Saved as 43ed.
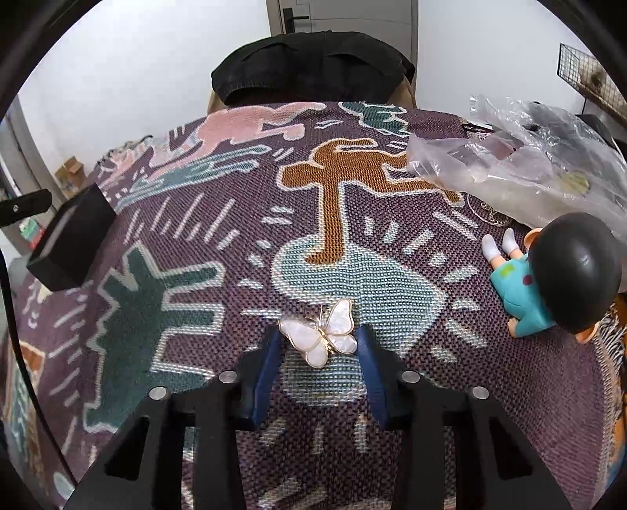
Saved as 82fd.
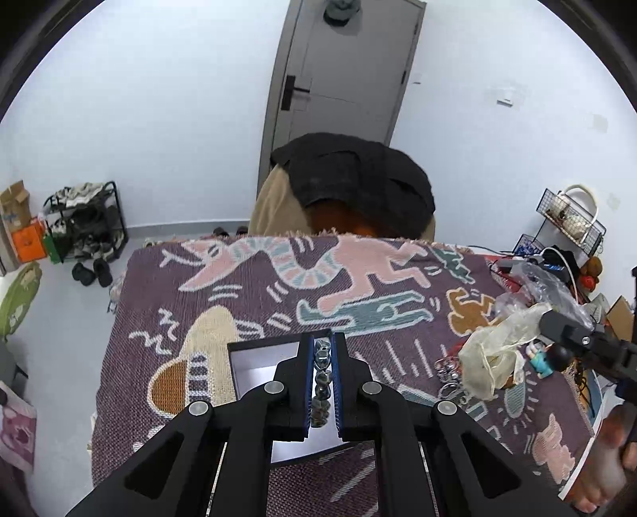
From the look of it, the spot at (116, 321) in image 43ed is 143 millimetres from the camera.
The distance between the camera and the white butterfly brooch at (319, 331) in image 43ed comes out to 129 millimetres.
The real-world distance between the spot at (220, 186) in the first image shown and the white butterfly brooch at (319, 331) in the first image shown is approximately 186 millimetres.
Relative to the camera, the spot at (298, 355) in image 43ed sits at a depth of 125 millimetres.
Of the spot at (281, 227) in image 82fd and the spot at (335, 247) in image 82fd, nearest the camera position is the spot at (335, 247) in image 82fd.
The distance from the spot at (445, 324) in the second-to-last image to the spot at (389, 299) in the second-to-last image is 38 millimetres.
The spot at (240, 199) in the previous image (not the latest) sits 209 millimetres from the camera.
